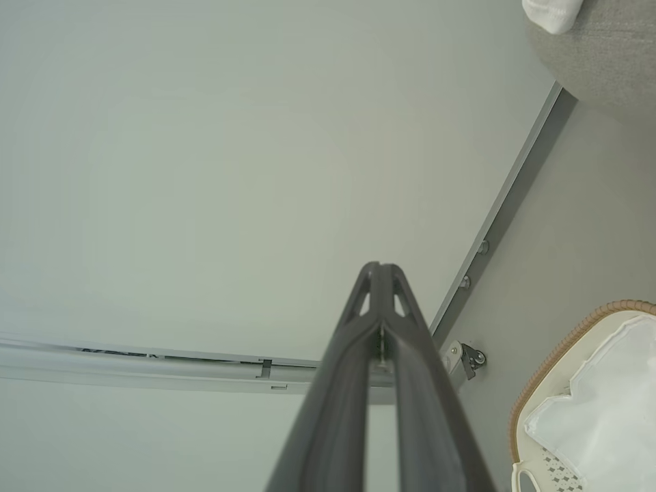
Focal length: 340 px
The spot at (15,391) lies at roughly 68 cm from the camera.
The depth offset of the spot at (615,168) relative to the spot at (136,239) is -21 cm.
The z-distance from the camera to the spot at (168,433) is 68 cm.
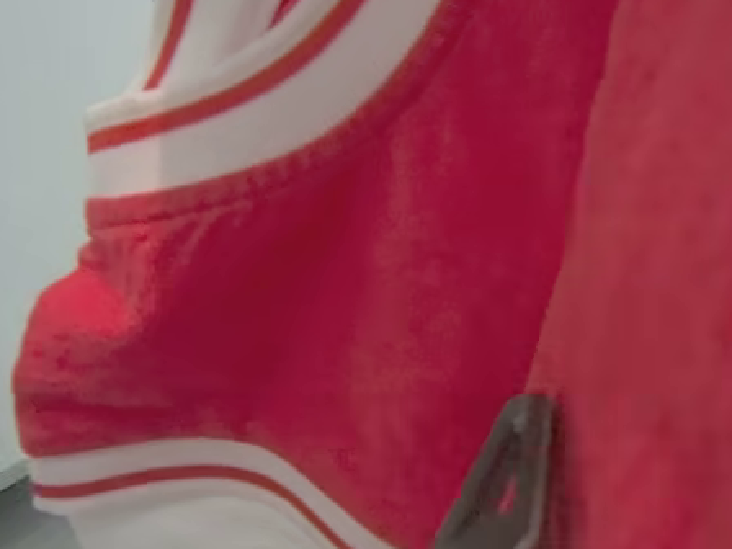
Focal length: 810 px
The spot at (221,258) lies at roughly 16 cm from the camera.
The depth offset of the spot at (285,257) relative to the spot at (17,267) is -51 cm.
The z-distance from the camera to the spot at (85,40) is 64 cm.
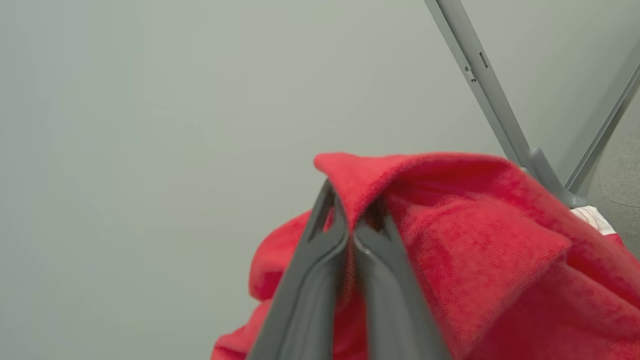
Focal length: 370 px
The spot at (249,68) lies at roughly 49 cm from the camera.
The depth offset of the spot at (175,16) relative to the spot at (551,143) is -41 cm.
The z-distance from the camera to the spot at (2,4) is 36 cm.
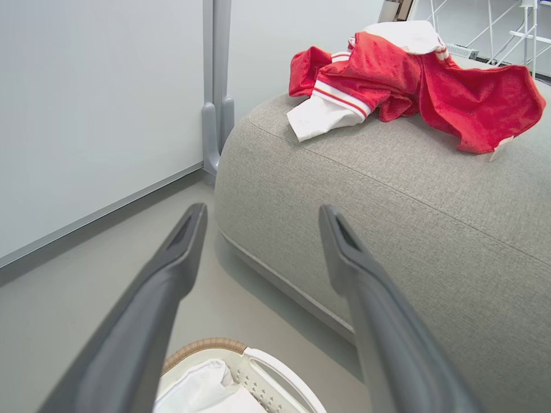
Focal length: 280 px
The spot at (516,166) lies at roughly 35 cm from the camera.
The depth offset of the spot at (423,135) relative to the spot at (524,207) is 7 cm.
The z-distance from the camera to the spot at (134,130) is 55 cm.
